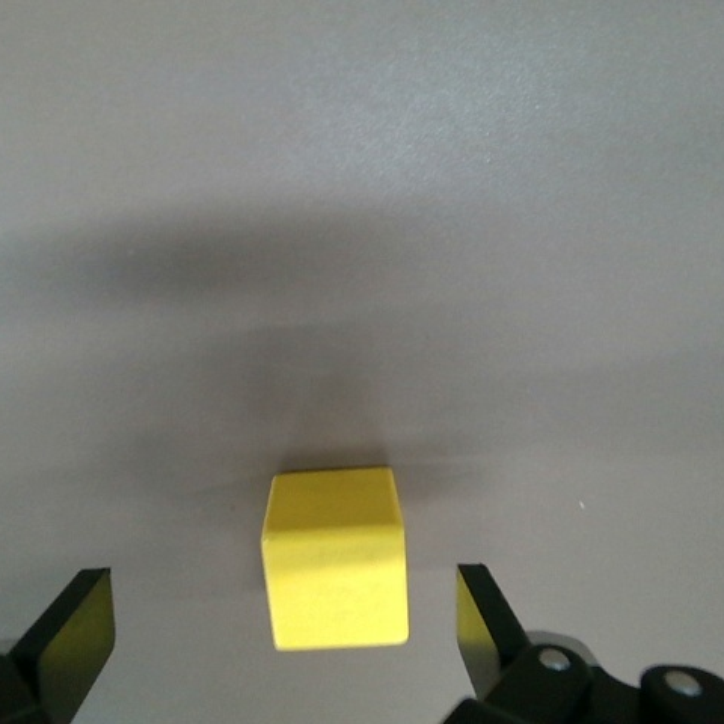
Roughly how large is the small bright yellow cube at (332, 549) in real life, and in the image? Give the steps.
True span ≈ 6.4 cm
Edges: (328, 471), (339, 646)
Span in the image = √((339 − 328)² + (646 − 471)²) = 175 px
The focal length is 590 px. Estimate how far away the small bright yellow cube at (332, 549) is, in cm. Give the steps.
Distance from the camera = focal length × true span / span in the image = 590 × 6.4 / 175 = 21.6 cm
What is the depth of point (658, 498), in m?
0.24
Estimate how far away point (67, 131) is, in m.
0.21
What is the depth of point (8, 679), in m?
0.10
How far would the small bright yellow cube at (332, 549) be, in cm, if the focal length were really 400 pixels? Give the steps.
Distance from the camera = focal length × true span / span in the image = 400 × 6.4 / 175 = 14.6 cm
